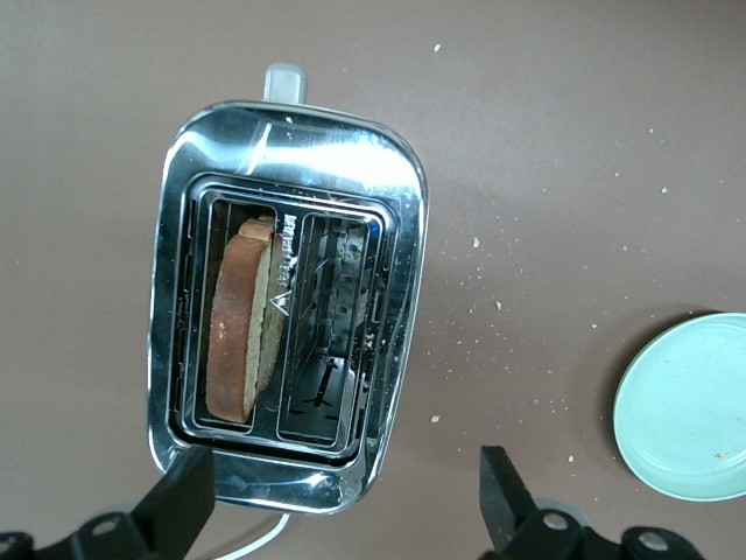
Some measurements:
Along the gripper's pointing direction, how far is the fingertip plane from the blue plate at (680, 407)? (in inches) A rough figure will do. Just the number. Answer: 11
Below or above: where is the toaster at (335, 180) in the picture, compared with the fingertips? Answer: above
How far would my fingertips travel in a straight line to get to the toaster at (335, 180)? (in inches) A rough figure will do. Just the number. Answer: 6
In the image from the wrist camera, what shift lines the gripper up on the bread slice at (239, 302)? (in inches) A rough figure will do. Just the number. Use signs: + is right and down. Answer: [-2, -2]
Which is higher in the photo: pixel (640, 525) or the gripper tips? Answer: the gripper tips
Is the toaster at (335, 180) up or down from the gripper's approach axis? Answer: up
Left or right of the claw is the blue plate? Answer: right
